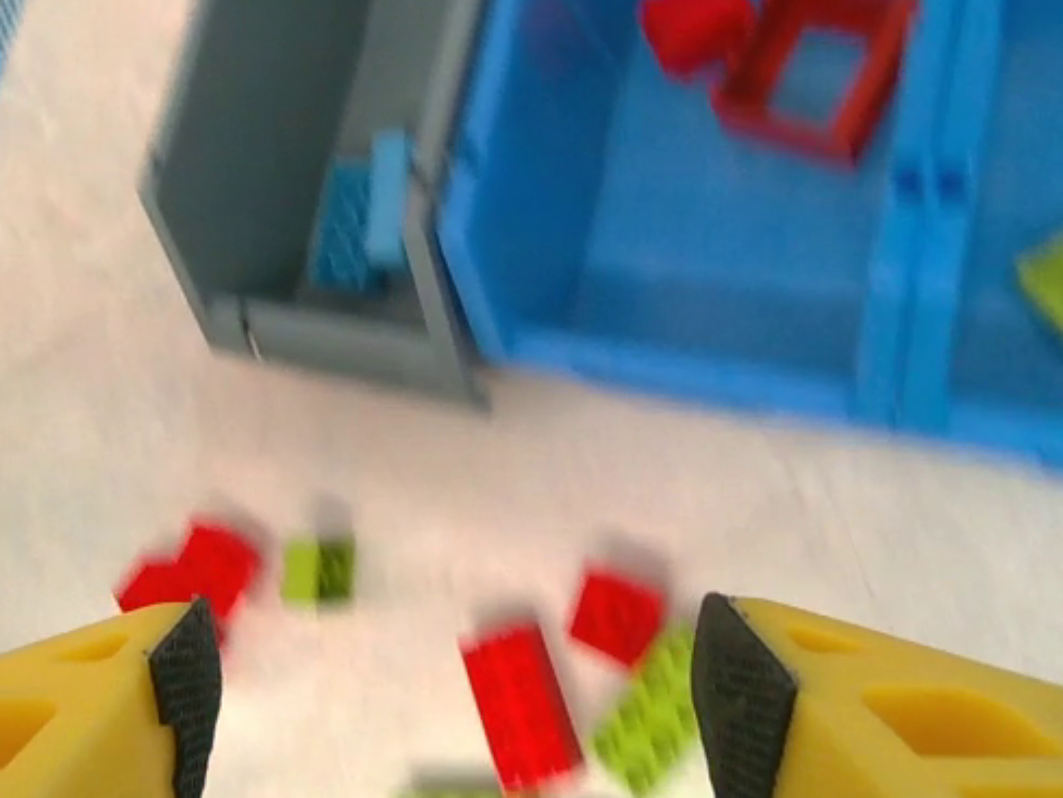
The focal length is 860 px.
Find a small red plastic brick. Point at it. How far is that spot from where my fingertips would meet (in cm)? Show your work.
Where the fingertips would meet: at (453, 644), depth ≈ 9.3 cm
Small red plastic brick: at (524, 716), depth ≈ 34.9 cm
Ahead = object depth - fingertip depth = 34.9 - 9.3 = 25.6 cm
Right of the fingertips ≈ 3.3 cm
Down from the fingertips ≈ 12.7 cm
Distance = √(ahead² + right² + down²) = √(25.6² + 3.3² + 12.7²) = 28.8 cm
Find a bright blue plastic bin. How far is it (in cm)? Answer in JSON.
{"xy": [631, 244], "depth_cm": 38.6}
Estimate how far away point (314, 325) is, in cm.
38.8
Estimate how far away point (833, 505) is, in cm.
32.8
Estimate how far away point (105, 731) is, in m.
0.065
